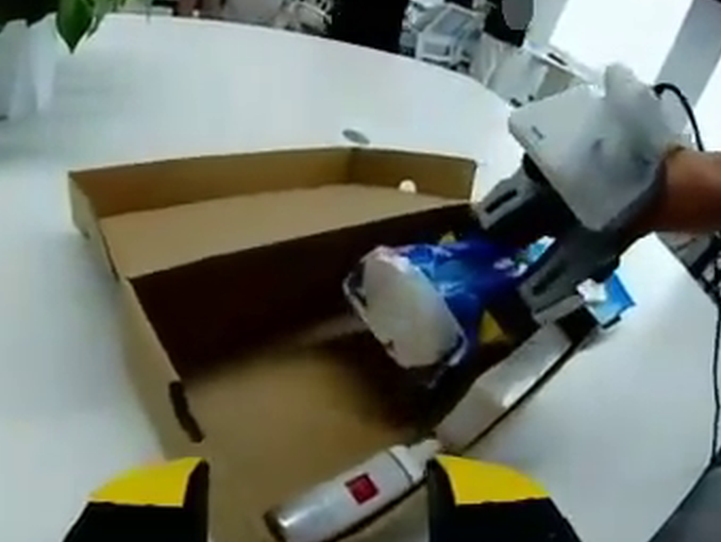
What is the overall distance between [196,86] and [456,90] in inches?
27.93

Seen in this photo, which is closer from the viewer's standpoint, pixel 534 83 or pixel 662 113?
pixel 662 113

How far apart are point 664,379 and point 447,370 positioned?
0.39 metres

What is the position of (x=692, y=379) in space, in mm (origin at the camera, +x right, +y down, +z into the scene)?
(463, 149, 485)

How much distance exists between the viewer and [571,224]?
0.26m

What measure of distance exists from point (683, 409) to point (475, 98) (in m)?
0.90

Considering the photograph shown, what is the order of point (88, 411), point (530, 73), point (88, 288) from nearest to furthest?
point (88, 411) → point (88, 288) → point (530, 73)

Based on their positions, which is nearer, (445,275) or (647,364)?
(445,275)

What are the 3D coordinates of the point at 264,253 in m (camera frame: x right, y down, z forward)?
(-0.055, -0.010, 0.255)

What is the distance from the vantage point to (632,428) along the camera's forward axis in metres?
0.37

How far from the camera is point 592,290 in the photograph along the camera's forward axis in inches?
18.39

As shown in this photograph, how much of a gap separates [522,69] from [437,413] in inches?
182.70

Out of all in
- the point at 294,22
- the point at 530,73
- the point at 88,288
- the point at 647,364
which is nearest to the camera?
the point at 88,288

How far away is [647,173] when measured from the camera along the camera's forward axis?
186 mm

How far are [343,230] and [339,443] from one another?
0.446 feet

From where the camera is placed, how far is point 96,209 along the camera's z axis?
0.992 feet

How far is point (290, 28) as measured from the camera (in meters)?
2.69

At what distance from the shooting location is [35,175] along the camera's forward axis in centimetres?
34.4

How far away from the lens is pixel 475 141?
2.640ft

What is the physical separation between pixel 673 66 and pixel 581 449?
5.48m

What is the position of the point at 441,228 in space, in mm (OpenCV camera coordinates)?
(68, -35, 371)

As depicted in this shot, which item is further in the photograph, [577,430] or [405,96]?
[405,96]

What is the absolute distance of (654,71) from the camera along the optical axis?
4.03 meters
